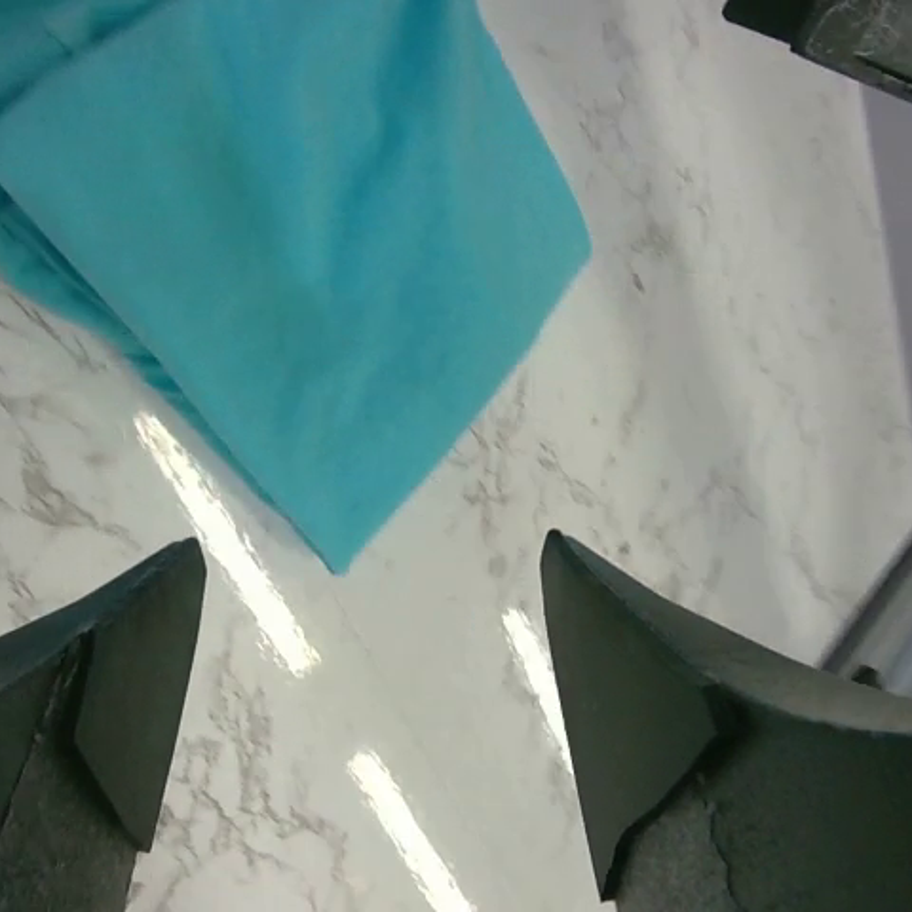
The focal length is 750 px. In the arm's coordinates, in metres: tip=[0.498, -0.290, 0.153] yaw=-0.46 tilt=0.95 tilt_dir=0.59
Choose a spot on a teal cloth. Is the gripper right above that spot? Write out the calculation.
Teal cloth: at (303, 204)
Spot straight below the gripper: (143, 479)
Error right in the image ≈ 0.049 m
Error up in the image ≈ 0.097 m
Image right, in the arm's axes = (cos(yaw), sin(yaw)) = (cos(-0.46), sin(-0.46)) = (0.896, -0.444)
Image up, in the arm's axes = (-sin(yaw), cos(yaw)) = (0.444, 0.896)
Move = error right × image right + error up × image up = 0.049 × (0.896, -0.444) + 0.097 × (0.444, 0.896) = (0.087, 0.065) m
Target = tip + move = (0.498, -0.290) + (0.087, 0.065) = (0.585, -0.225) m
Distance to move = √(0.087² + 0.065²) = 0.109 m
Lined up (within 0.02 m)? 0.109 ≥ 0.02, so no
